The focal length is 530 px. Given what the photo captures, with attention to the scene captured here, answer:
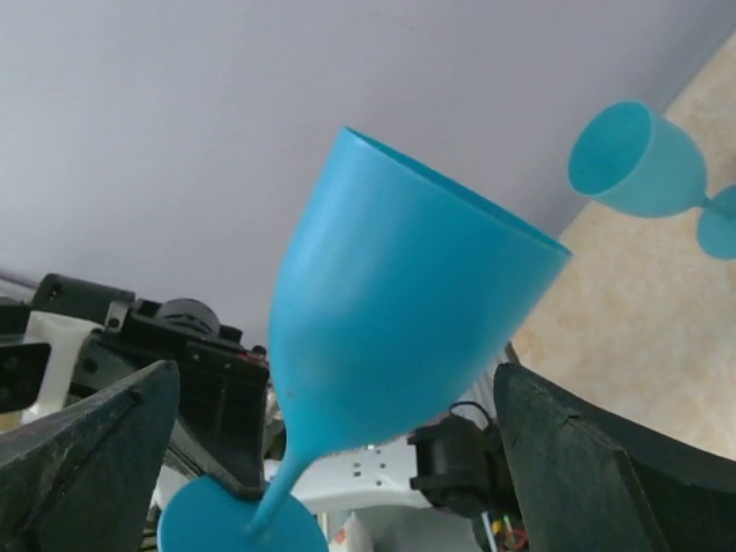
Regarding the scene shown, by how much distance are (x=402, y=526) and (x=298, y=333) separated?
731mm

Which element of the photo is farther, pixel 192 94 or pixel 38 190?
pixel 38 190

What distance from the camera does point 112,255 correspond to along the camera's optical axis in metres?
0.719

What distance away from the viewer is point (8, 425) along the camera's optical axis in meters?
0.266

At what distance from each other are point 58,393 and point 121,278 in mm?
514

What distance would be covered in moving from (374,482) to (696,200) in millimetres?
394

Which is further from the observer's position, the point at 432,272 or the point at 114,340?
the point at 114,340

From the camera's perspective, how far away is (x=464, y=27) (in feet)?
1.922

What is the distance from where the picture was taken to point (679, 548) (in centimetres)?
6.3

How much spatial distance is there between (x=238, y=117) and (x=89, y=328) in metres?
0.399

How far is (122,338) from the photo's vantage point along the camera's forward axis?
0.286 meters

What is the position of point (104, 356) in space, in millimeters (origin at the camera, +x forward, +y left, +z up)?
(268, 136, -42)

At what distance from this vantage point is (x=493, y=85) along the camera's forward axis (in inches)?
24.78

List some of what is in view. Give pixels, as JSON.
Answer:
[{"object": "glass", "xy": [393, 310]}]

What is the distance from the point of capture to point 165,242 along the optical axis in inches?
28.16

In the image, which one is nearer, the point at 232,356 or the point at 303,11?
the point at 232,356

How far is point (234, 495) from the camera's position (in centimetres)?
22.6

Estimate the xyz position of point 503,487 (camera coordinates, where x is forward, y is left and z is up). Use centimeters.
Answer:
(56.3, -14.5, -22.6)
